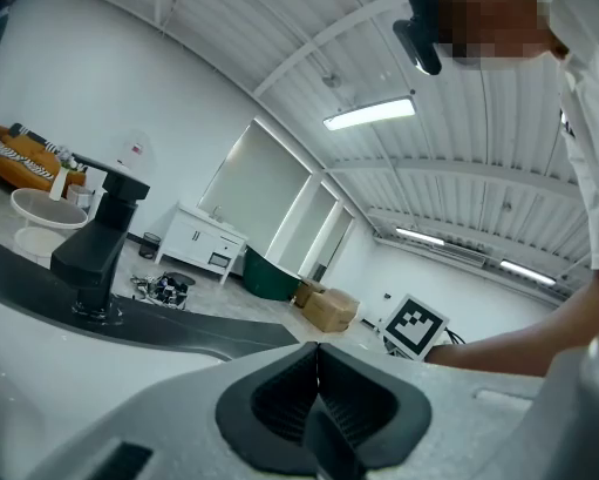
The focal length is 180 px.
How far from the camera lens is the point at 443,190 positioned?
2.303m

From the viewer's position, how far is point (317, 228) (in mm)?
4135

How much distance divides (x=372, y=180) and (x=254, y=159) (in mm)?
2258

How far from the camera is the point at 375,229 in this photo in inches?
199.61

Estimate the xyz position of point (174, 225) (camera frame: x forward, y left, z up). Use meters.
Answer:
(1.988, 1.556, 0.195)

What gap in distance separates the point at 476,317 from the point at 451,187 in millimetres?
3278

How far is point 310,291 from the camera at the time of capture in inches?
130.78

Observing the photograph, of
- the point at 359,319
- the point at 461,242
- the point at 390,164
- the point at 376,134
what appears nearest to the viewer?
the point at 376,134

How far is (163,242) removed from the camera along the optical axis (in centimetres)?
195.9

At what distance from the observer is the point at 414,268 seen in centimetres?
421.1

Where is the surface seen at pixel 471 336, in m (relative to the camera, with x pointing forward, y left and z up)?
(2.650, -4.004, -2.202)

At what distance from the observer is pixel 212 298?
1.969 m

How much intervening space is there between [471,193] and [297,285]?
11.054 feet

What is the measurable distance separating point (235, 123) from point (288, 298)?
322.0 centimetres

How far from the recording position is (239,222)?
10.026 feet

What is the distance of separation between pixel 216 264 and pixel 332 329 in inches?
83.84

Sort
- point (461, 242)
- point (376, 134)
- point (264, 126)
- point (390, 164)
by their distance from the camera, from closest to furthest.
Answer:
point (376, 134), point (390, 164), point (264, 126), point (461, 242)

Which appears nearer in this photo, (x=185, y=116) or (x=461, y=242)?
(x=185, y=116)

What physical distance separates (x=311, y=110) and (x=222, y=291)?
296.4 cm

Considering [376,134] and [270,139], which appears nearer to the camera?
[376,134]

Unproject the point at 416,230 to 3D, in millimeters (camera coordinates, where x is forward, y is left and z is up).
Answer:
(3831, -2885, 277)

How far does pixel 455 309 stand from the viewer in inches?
124.63
